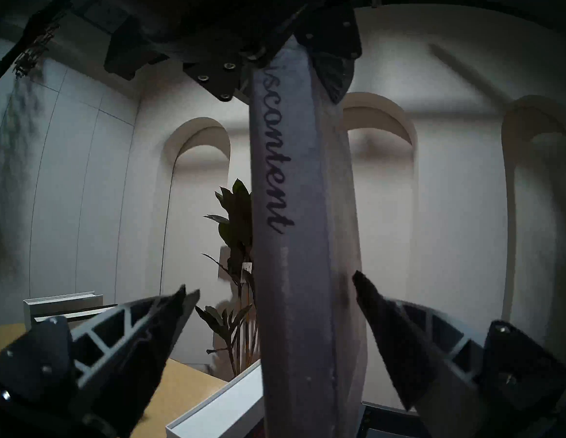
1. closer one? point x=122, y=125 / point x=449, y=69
point x=449, y=69
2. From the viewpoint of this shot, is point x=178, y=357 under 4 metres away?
yes
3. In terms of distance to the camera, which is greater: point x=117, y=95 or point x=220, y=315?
point x=117, y=95
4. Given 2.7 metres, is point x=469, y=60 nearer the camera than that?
yes
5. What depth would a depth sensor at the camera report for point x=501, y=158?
approximately 1.15 metres
